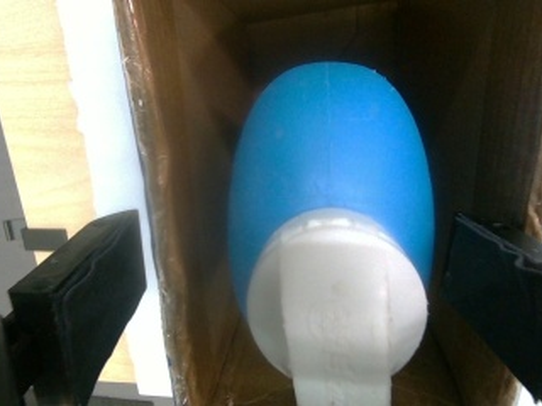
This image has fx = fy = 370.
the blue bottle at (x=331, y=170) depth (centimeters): 7.0
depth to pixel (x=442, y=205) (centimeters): 12.8
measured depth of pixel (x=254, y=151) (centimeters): 8.0
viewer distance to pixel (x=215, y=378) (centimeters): 14.0
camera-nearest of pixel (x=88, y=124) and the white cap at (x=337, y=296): white cap at (x=337, y=296)
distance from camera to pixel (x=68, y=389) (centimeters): 6.3
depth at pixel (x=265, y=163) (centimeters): 8.0
